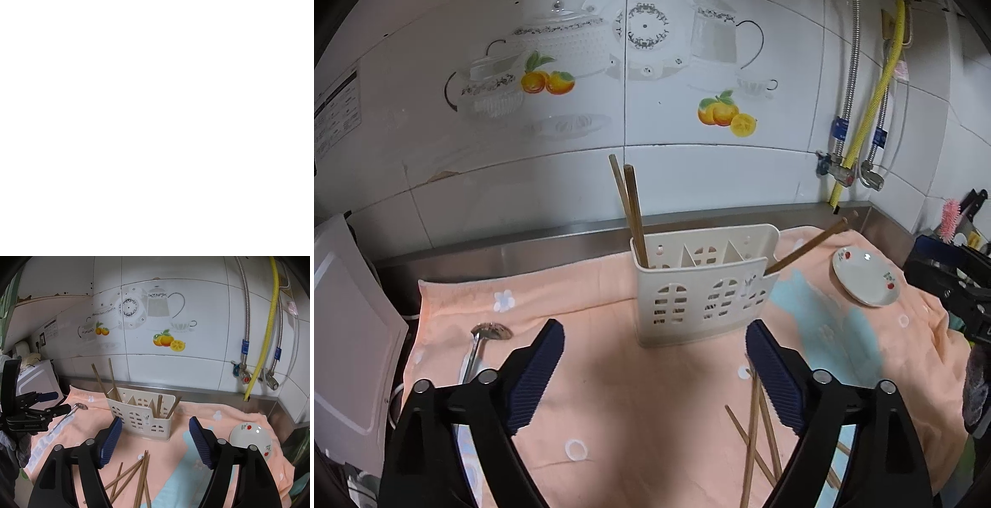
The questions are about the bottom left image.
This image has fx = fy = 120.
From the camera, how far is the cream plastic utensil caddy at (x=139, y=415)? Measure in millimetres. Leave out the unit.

307

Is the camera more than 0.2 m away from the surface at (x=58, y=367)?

Yes.

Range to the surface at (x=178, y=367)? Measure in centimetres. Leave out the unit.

38.1

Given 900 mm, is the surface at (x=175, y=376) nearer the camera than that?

Yes.

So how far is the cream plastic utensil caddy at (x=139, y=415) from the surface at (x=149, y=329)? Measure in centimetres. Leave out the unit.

25.5

